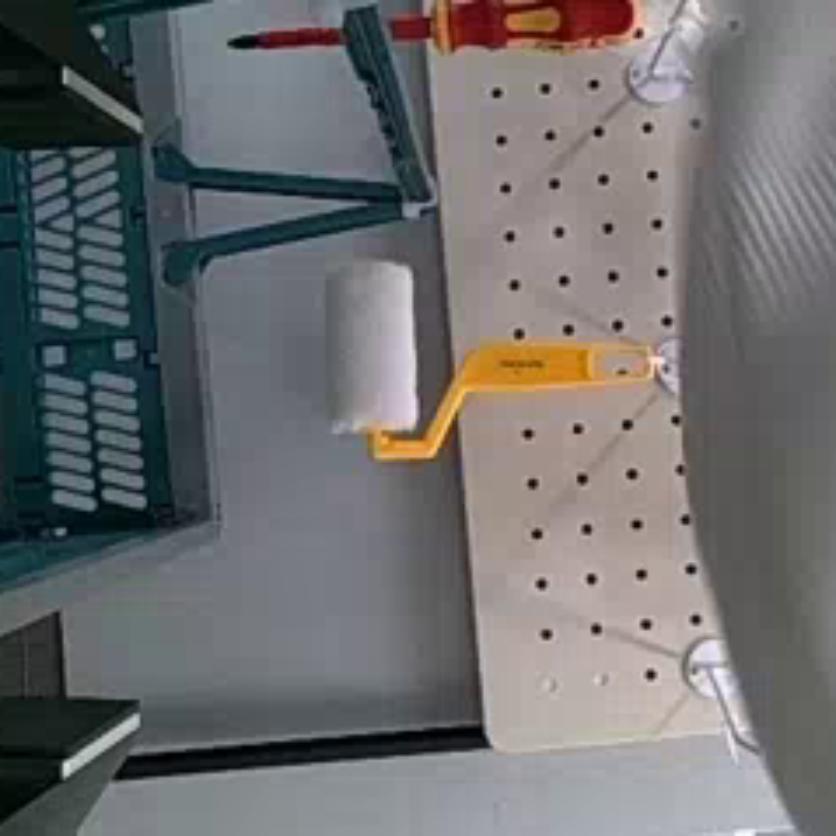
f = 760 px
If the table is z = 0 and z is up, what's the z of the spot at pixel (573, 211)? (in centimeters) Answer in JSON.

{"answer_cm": 2.9}

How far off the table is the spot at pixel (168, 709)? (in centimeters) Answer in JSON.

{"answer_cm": 0.0}

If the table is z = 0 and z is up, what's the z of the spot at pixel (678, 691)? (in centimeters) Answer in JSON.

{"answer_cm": 2.7}

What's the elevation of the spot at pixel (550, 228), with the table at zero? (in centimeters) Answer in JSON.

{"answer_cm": 2.9}

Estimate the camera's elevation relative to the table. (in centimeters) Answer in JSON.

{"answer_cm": 46.9}

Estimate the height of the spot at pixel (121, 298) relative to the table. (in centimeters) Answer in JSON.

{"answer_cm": 13.2}

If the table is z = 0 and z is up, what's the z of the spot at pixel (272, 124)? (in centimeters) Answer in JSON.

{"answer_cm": 0.0}

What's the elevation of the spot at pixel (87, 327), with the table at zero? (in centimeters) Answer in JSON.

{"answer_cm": 13.4}

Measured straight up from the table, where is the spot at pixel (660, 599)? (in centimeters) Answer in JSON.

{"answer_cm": 2.7}

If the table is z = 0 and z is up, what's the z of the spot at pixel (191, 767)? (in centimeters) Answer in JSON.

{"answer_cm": 1.8}

